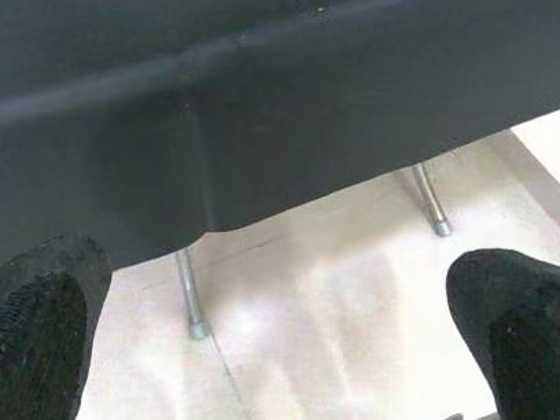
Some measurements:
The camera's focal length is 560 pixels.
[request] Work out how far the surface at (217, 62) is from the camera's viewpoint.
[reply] 21.9 cm
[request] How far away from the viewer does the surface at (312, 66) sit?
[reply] 23.9 cm
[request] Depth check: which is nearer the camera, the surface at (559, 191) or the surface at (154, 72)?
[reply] The surface at (154, 72)
